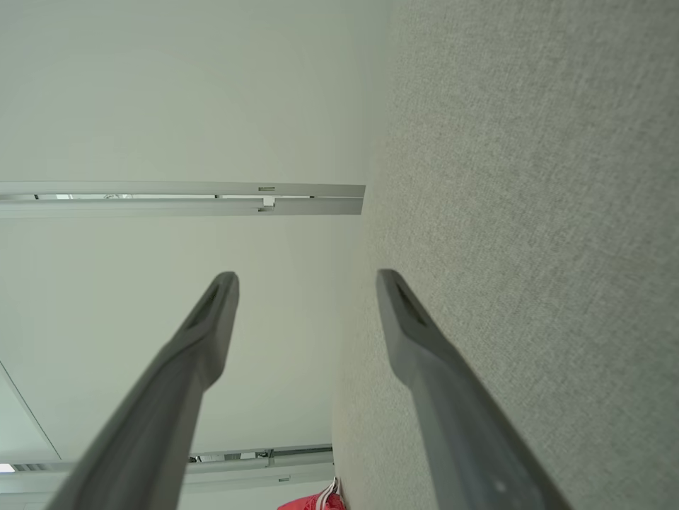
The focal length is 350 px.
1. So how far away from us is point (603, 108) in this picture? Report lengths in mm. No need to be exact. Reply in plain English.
Around 140mm.
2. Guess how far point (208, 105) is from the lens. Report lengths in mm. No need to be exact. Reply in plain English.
It's roughly 638mm from the lens.
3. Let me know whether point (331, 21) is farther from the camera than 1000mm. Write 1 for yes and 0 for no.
0
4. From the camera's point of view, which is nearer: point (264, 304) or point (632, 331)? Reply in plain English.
That would be point (632, 331).
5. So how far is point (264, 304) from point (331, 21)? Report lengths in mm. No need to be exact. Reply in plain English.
The distance is about 659mm.
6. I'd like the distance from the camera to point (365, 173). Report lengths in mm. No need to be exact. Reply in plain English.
I'd say 779mm.
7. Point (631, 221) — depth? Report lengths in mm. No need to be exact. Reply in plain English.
Point (631, 221) sits about 133mm away.
